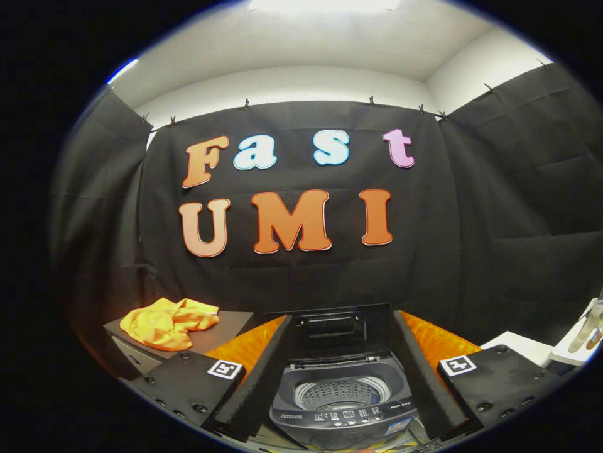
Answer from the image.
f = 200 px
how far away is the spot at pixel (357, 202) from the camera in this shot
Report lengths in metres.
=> Approximately 0.967 m
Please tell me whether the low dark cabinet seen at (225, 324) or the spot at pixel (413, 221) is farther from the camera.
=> The spot at pixel (413, 221)
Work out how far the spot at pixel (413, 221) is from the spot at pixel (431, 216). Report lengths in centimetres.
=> Approximately 12.8 cm
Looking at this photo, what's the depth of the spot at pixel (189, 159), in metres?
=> Approximately 1.019 m
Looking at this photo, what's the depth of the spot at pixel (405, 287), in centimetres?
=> Approximately 92.3 cm
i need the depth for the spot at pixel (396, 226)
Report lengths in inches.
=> Approximately 37.4 in
